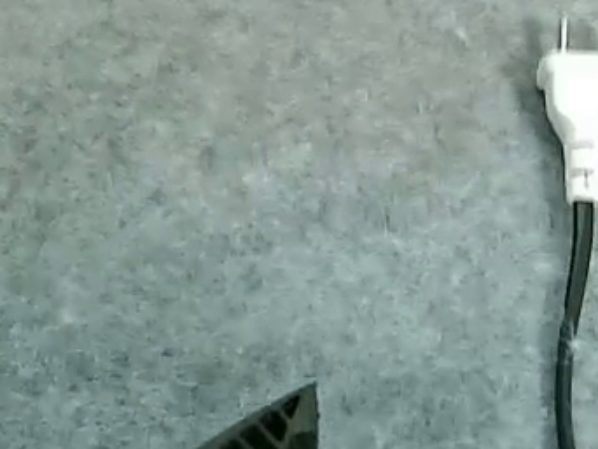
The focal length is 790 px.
Query: At what distance from the camera does point (118,327) appear? No need to be exact.
Result: 8 inches, roughly.
Query: Is it point (180,425) or point (222,446) that's farther from the camera?
Result: Point (180,425) is deeper.
Query: distance from camera to point (247,390)? No need to be exact.
Result: Roughly 7 inches.
Query: Point (556,46) is how far from the camera? No need to be exact.
Result: I'd estimate 8 inches.
Query: please estimate depth for point (361,227)
No need to be exact.
Result: Somewhere near 8 inches.
